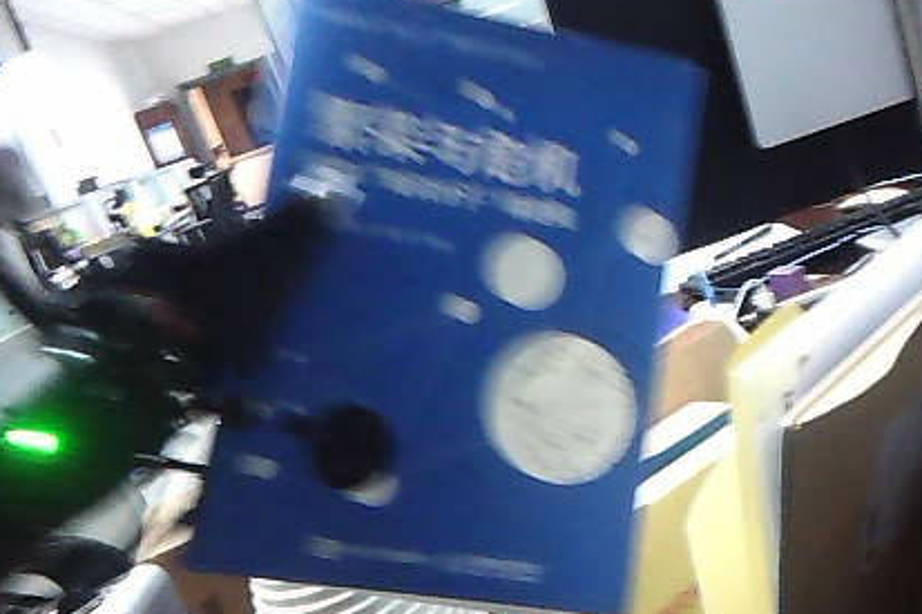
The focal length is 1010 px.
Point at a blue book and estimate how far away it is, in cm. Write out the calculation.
Position in the image: (447, 389)
Opposite edges: (405, 592), (518, 27)
Size in pixels = sqrt((518 - 405)^2 + (592 - 27)^2) = 576 px
True size ≈ 22.1 cm
Depth = focal length * true size / size in pixels = 1010 * 22.1 / 576 = 38.8 cm
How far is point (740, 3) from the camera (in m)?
1.082
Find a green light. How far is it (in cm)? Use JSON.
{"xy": [34, 443], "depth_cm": 33.8}
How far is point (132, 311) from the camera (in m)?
0.340
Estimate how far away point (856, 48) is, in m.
1.095
